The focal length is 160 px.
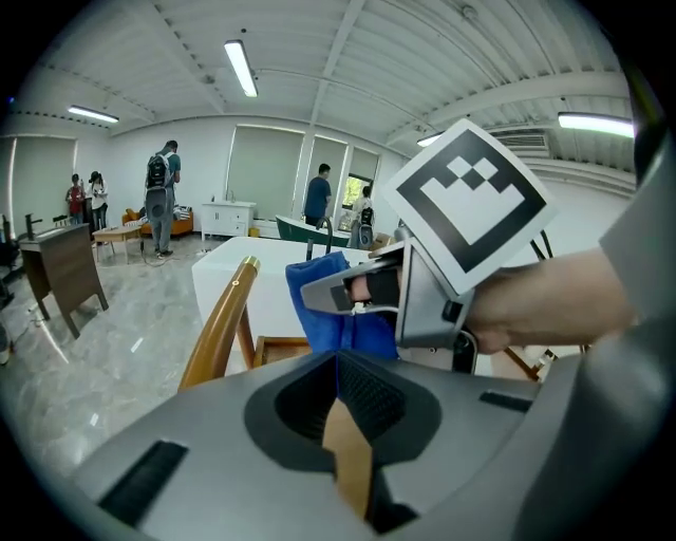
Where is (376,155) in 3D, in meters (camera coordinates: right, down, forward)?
(0.955, -2.858, 3.395)

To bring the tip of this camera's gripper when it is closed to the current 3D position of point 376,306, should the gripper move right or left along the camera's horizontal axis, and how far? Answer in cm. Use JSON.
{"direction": "right", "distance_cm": 2.1}

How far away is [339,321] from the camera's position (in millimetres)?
141

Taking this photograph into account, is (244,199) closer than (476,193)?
No

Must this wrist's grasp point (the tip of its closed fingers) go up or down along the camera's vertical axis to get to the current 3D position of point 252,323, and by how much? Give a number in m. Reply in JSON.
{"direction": "down", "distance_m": 0.246}

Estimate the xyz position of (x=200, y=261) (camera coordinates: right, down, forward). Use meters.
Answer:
(-0.713, -0.052, 0.680)

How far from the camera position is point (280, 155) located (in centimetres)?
291.4

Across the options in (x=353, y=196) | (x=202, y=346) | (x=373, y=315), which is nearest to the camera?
(x=202, y=346)

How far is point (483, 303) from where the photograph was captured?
84 millimetres

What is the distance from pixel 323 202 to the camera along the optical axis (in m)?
2.850

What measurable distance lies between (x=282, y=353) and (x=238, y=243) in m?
1.110

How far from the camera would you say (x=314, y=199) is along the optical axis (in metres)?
2.789

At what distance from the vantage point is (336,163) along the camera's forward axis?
129.86 inches

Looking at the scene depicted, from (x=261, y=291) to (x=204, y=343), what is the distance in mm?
739

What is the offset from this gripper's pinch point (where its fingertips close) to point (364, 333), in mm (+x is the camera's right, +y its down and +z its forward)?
(16, 0, 23)

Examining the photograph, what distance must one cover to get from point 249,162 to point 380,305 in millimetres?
4028

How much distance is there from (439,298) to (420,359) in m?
0.061

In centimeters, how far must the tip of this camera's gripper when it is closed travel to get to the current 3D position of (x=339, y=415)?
15.3

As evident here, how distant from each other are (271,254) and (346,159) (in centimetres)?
346.0

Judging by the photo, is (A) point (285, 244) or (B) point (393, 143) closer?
(A) point (285, 244)

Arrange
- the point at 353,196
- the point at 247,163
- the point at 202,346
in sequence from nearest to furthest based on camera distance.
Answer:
the point at 202,346 < the point at 247,163 < the point at 353,196

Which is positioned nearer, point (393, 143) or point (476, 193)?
point (476, 193)

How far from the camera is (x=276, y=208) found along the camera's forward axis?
3.381m

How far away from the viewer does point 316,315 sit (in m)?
0.150

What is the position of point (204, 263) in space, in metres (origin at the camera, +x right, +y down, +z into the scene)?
(-0.673, -0.040, 0.672)

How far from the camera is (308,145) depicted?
2.939 m

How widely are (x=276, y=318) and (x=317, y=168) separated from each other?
3.541 meters
